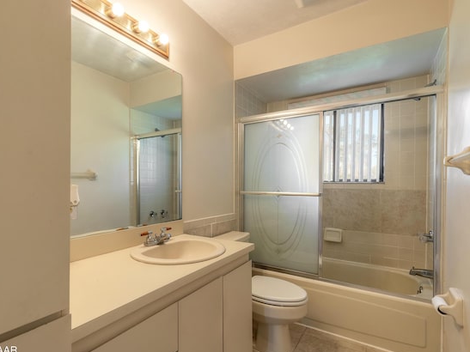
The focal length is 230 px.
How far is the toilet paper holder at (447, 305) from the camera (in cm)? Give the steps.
Opposite edges: (458, 289), (458, 326)
True size: about 15.1 cm
Size in the image = 326 - 289 = 37 px
Depth = focal length * true size / size in the image = 230 * 15.1 / 37 = 93.9 cm
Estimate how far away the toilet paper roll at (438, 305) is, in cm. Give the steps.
Opposite edges: (434, 296), (446, 314)
True size: about 9.3 cm
Size in the image = sqrt((446 - 434)^2 + (314 - 296)^2) = 22 px
Depth = focal length * true size / size in the image = 230 * 9.3 / 22 = 97.2 cm
